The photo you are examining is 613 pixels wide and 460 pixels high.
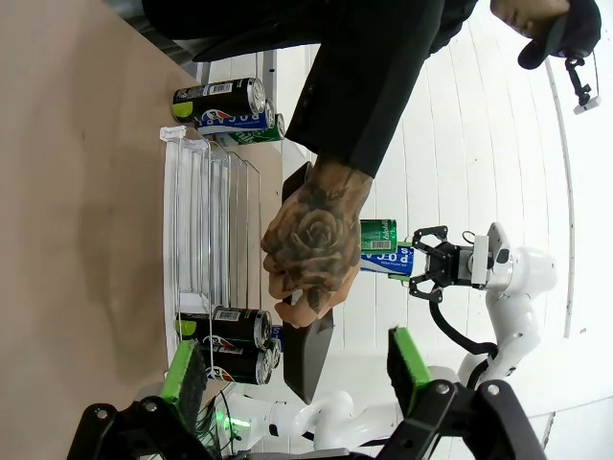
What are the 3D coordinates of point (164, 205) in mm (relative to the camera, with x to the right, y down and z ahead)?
(-201, -40, 470)

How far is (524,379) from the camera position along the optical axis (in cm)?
182.4

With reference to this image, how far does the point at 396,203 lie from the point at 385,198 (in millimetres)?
72

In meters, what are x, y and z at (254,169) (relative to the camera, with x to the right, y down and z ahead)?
(-0.124, -0.158, 0.841)

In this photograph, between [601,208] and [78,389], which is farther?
[601,208]

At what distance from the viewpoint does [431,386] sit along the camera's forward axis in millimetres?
97

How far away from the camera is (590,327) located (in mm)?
1767

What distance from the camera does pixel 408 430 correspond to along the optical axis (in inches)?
3.12

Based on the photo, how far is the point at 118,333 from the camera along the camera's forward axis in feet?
1.214

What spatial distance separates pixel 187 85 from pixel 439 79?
203.0 cm

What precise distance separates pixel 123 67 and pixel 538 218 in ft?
7.812

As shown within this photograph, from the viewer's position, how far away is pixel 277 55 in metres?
1.122

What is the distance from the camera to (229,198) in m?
0.714

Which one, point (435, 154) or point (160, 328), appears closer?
point (160, 328)

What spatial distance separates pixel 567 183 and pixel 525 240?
54.6cm

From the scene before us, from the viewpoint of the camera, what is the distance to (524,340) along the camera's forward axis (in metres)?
0.554

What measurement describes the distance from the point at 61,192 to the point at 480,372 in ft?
2.578

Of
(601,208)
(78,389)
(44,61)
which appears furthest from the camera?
(601,208)

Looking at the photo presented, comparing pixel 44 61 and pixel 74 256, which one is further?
pixel 74 256

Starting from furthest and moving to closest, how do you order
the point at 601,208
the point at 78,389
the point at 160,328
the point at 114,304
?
the point at 601,208 > the point at 160,328 > the point at 114,304 > the point at 78,389

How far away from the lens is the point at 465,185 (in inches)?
79.95

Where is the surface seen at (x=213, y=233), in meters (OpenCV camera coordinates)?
(-0.168, 0.000, 0.624)

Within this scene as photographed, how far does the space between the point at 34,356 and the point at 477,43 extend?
2.703m
